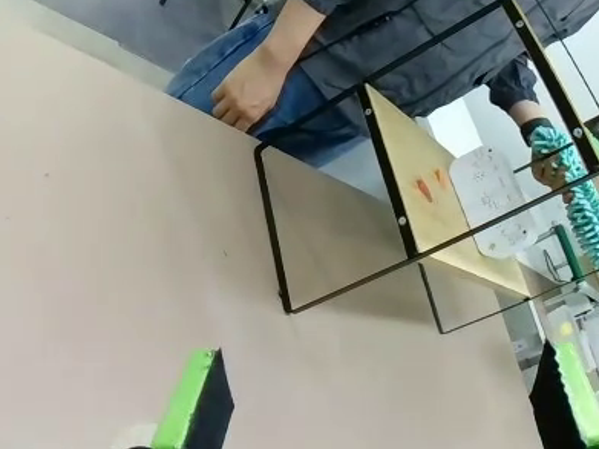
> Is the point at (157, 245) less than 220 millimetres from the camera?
No.
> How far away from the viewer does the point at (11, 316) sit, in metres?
Roughly 0.328 metres.
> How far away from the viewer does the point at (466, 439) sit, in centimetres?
Roughly 78.4 centimetres.
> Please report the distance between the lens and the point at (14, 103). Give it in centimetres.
Somewhere near 39.6 centimetres.
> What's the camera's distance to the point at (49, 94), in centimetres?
I'd say 43.3 centimetres.
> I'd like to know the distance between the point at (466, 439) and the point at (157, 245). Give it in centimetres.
My estimate is 58.2 centimetres.
